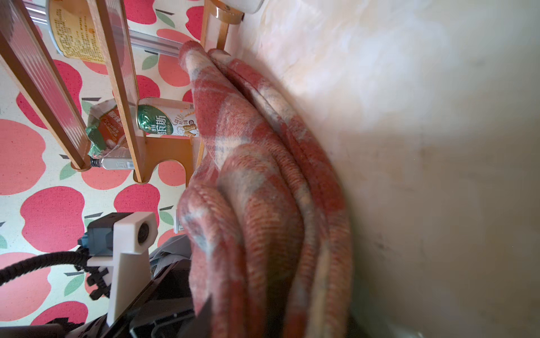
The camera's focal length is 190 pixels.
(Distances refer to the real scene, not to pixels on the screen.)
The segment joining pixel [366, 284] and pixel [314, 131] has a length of 7.3cm.
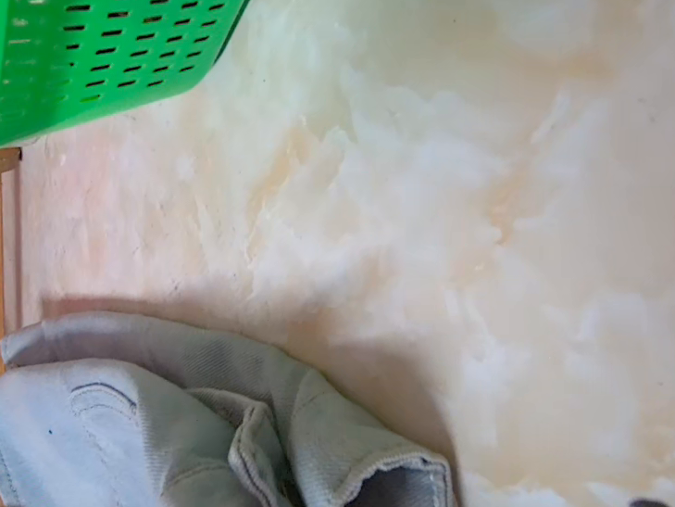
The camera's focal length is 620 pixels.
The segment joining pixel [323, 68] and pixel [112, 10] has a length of 6.4cm.
